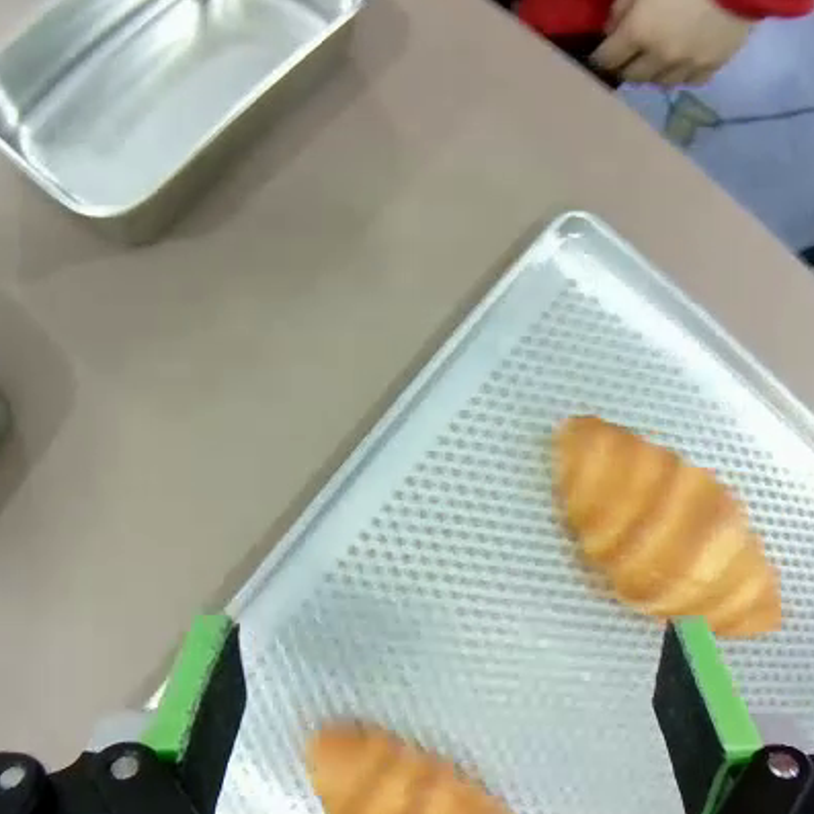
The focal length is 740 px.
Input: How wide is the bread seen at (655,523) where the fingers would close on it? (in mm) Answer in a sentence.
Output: To grasp the bread seen at (655,523), the gripper must open about 68 millimetres.
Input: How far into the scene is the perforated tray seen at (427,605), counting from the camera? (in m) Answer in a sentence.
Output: The distance between the lens and the perforated tray seen at (427,605) is 0.332 metres.
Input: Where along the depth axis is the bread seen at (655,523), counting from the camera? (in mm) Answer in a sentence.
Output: In this image, the depth of the bread seen at (655,523) is roughly 313 millimetres.
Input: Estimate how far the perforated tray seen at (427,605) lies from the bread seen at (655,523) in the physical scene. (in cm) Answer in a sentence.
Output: The distance from the bread seen at (655,523) to the perforated tray seen at (427,605) is 10.9 centimetres.
